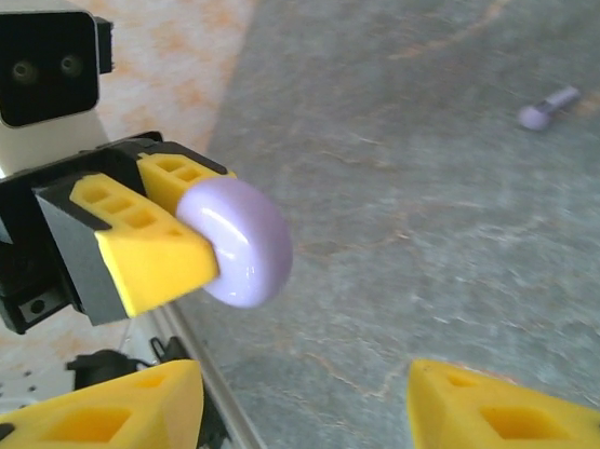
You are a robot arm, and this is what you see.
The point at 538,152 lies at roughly 10 inches from the camera.
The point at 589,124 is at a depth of 9 inches.
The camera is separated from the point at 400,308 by 13 inches.
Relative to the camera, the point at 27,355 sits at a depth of 29 inches.
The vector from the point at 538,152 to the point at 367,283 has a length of 6 inches.
